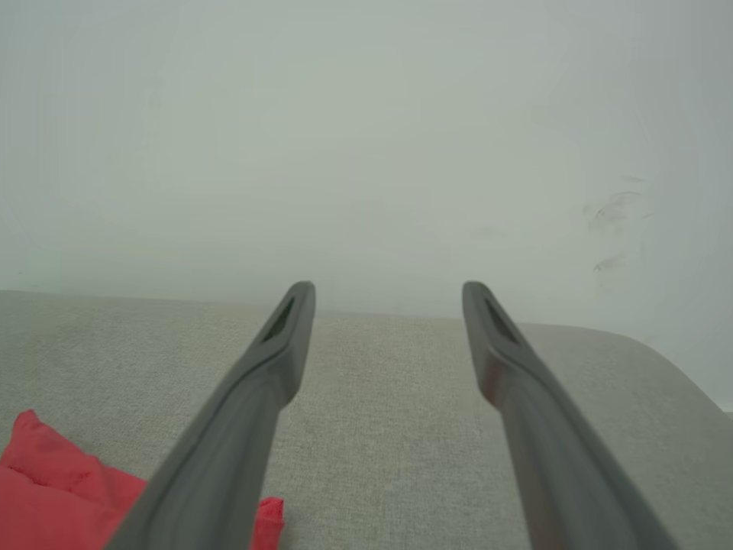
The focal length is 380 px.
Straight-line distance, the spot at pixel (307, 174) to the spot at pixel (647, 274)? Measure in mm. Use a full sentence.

A straight line from the spot at pixel (307, 174) to the spot at pixel (647, 274) would be 600 mm long.

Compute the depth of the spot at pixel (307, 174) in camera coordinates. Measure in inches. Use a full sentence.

The depth of the spot at pixel (307, 174) is 24.1 in.

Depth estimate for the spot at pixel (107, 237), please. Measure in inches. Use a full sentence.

In this image, the depth of the spot at pixel (107, 237) is roughly 27.8 in.

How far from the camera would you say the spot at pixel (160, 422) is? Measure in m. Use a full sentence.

From the lens, the spot at pixel (160, 422) is about 0.308 m away.

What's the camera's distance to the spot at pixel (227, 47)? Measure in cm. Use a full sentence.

The estimated depth of the spot at pixel (227, 47) from the camera is 55.1 cm.

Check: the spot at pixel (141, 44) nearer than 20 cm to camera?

no

